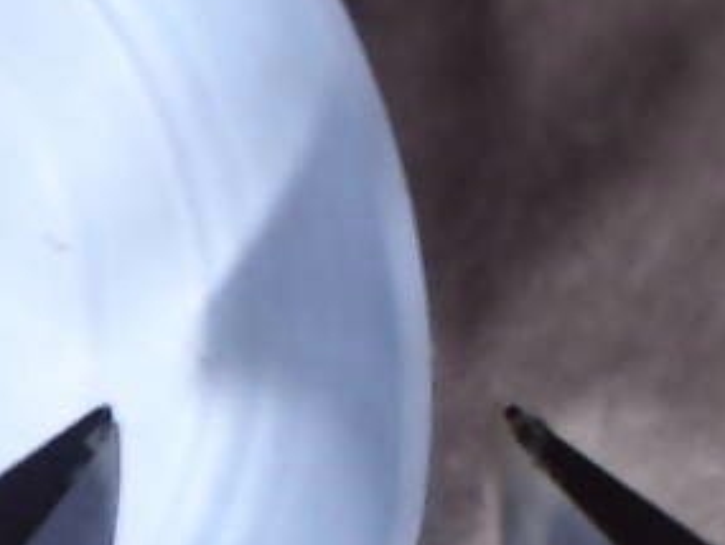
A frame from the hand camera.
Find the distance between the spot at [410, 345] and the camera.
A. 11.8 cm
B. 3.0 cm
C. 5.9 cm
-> A. 11.8 cm
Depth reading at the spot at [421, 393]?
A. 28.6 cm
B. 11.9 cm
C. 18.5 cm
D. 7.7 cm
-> B. 11.9 cm
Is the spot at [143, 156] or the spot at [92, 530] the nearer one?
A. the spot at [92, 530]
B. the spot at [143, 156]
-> A. the spot at [92, 530]
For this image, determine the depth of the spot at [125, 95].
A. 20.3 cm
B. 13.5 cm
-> B. 13.5 cm
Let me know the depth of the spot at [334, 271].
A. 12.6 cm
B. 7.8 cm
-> A. 12.6 cm
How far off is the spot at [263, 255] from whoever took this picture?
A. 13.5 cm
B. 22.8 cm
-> A. 13.5 cm
